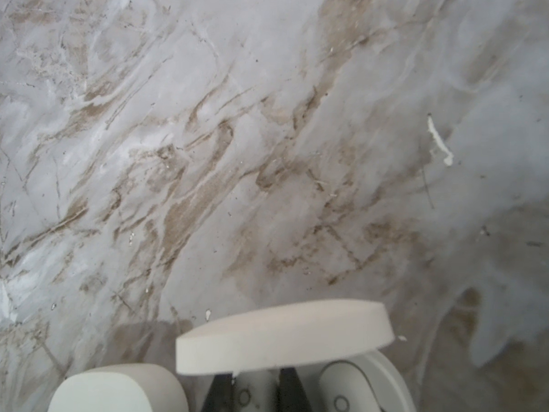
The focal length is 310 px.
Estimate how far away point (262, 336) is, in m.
0.07
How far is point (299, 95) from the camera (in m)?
0.14
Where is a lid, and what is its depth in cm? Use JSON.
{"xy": [306, 333], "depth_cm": 6.6}
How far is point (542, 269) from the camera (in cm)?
9.1
